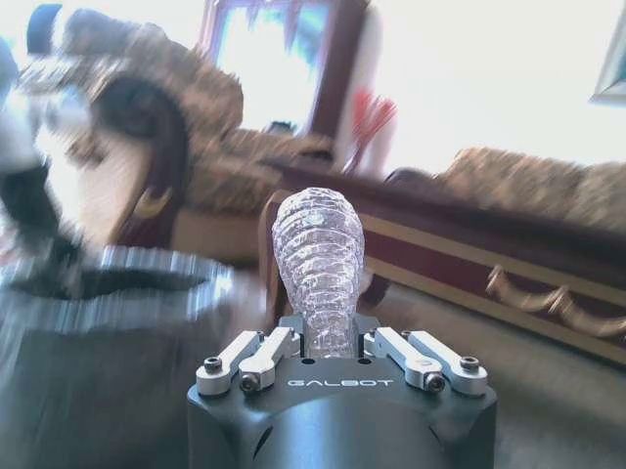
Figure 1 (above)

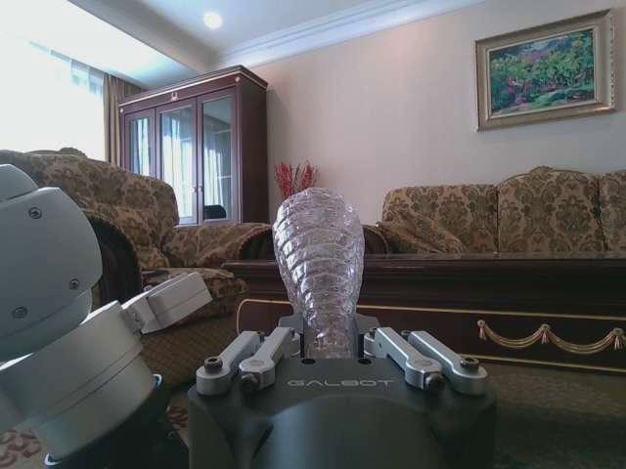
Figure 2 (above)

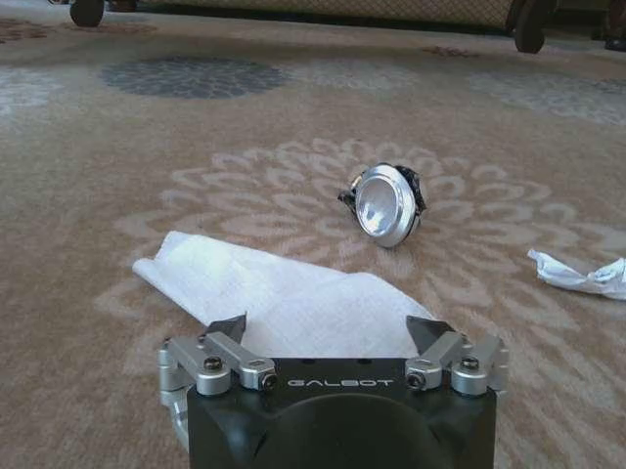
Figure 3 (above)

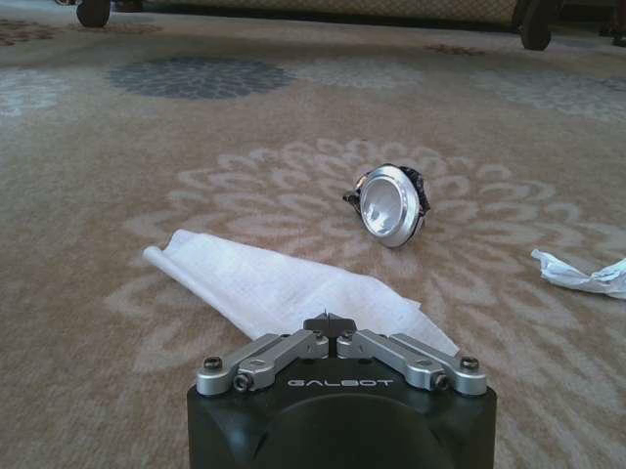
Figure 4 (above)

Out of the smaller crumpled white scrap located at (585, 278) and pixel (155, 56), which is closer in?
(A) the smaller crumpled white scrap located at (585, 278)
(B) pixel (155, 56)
(A) the smaller crumpled white scrap located at (585, 278)
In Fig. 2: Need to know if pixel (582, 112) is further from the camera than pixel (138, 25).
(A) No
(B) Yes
(A) No
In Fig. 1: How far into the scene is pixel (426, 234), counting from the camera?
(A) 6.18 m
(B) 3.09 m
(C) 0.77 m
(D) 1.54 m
(C) 0.77 m
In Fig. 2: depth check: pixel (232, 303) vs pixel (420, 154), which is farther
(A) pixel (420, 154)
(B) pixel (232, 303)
(A) pixel (420, 154)
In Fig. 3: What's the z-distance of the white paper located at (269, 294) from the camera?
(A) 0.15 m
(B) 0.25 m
(B) 0.25 m
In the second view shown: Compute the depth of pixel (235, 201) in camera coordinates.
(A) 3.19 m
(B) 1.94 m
(A) 3.19 m
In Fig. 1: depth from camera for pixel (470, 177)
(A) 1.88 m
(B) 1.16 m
(A) 1.88 m
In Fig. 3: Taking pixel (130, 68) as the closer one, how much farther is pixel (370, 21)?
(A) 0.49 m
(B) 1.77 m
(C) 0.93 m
(C) 0.93 m
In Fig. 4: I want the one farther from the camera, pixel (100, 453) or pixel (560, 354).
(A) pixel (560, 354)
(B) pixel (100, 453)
(A) pixel (560, 354)
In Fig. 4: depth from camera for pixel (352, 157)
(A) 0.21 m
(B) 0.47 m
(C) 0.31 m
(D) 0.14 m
(B) 0.47 m
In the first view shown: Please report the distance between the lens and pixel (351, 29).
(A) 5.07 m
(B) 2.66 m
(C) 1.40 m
(B) 2.66 m
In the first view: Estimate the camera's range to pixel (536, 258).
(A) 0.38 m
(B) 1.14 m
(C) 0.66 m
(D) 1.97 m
(C) 0.66 m
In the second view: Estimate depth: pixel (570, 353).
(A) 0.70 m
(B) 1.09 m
(A) 0.70 m
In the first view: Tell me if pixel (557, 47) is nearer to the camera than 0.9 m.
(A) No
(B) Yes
(A) No
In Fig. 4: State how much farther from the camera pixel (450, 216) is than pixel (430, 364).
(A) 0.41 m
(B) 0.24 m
(B) 0.24 m
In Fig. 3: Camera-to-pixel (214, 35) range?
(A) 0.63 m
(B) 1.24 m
(B) 1.24 m
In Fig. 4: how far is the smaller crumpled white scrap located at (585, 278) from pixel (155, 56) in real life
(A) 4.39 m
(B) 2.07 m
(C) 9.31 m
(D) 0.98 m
(D) 0.98 m
